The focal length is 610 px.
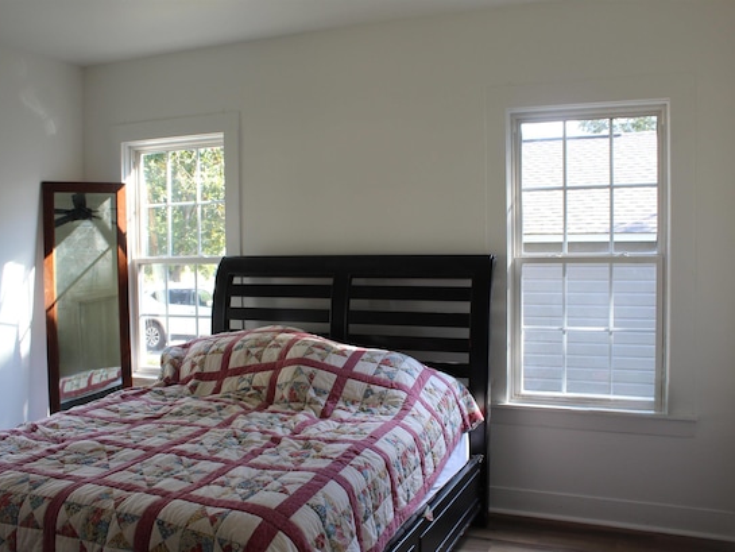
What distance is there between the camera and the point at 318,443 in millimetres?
2209

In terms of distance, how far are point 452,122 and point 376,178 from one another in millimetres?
524

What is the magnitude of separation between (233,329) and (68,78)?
2.12 m

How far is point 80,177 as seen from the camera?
430 centimetres

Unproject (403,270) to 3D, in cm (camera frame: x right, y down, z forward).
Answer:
(20, -3, 332)

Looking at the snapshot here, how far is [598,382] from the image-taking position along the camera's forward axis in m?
3.20

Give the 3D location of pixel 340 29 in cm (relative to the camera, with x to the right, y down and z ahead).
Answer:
(-16, -144, 357)

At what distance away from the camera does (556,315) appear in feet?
10.7

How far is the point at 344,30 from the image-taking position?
3559mm

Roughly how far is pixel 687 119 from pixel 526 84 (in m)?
0.79

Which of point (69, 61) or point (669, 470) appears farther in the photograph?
point (69, 61)

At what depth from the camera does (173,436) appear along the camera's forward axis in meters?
2.35

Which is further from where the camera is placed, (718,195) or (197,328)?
(197,328)

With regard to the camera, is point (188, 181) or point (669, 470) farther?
point (188, 181)

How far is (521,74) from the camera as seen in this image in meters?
3.22

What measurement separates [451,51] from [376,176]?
0.78 meters

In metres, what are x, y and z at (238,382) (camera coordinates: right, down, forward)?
(-0.62, 0.51, 2.96)

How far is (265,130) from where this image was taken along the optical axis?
3770 millimetres

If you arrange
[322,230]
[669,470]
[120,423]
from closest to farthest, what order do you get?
[120,423] < [669,470] < [322,230]

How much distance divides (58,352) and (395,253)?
232 cm

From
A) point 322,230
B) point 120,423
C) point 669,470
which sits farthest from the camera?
point 322,230

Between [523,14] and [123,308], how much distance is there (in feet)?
10.0

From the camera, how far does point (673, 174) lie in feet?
9.77
